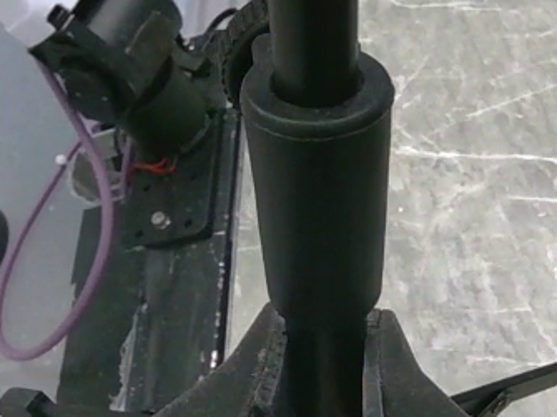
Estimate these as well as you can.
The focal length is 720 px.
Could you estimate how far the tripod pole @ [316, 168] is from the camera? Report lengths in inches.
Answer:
3.5 inches
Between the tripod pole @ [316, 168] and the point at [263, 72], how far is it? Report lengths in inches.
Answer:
0.6 inches
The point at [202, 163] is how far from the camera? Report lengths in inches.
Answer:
21.4 inches
